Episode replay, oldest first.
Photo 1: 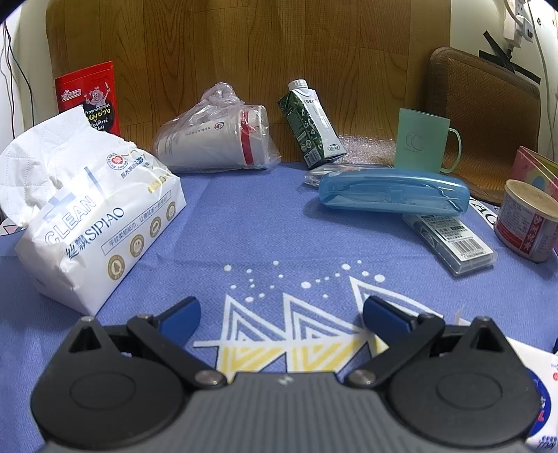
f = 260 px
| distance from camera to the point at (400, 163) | 35.0 centimeters |
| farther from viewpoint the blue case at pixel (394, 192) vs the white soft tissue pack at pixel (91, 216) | the blue case |
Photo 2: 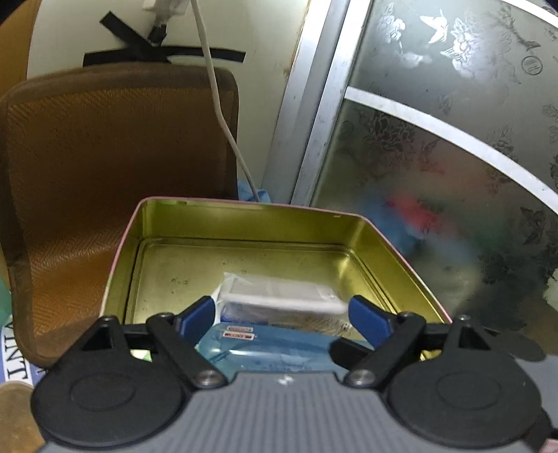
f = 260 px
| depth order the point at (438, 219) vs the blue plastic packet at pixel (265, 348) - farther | the point at (438, 219) |
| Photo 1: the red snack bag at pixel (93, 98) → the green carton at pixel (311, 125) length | 30.7 centimeters |
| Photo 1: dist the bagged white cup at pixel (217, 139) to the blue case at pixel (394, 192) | 22.5 centimeters |
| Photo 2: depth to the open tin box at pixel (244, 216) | 32.2 centimeters |
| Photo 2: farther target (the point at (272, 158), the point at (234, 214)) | the point at (272, 158) |
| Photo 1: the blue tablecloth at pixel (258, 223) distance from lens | 23.1 centimeters |
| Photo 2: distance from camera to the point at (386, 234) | 42.2 centimeters |
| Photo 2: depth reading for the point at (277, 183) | 51.4 centimeters |
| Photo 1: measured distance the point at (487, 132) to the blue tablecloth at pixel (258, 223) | 47.7 centimeters |
